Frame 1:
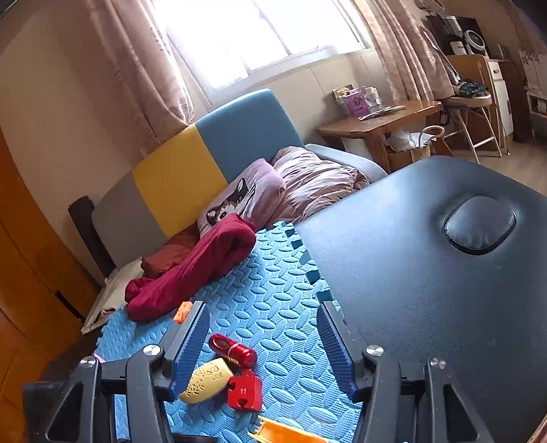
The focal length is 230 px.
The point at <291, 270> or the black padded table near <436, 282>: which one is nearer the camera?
the black padded table near <436, 282>
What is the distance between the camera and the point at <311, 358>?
about 8.1 inches
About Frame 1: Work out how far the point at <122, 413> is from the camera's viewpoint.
about 7.9 inches
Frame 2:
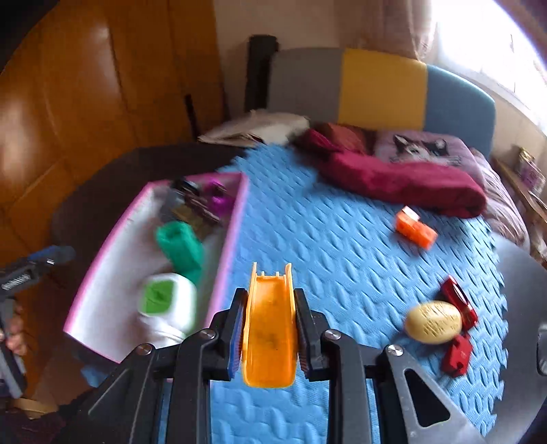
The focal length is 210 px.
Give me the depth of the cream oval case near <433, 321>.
about 5.5 inches
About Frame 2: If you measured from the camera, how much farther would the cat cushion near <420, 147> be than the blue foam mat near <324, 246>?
about 11.0 inches
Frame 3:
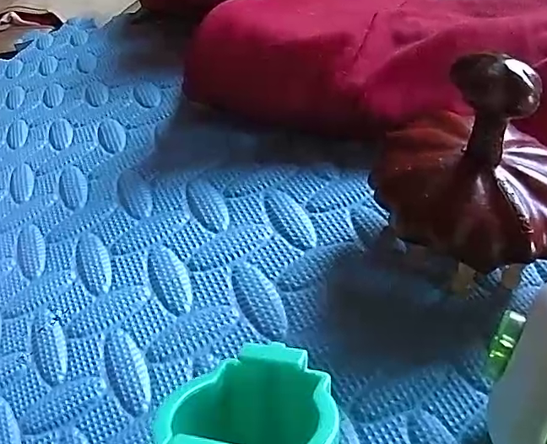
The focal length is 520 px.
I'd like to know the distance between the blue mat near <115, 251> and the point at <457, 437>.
about 5.2 inches
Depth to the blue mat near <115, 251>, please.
about 7.2 inches
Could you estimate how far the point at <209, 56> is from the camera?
about 7.7 inches
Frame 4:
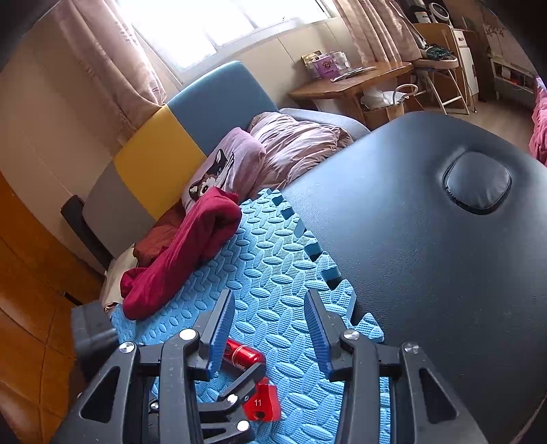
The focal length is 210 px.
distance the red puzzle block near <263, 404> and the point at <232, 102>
about 37.7 inches
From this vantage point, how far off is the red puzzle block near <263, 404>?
about 5.6 inches
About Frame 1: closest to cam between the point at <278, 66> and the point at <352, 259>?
the point at <352, 259>
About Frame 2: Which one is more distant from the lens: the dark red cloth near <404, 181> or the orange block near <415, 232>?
the dark red cloth
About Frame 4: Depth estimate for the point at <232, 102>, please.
about 29.6 inches
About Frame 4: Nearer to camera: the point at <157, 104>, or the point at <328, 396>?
the point at <328, 396>
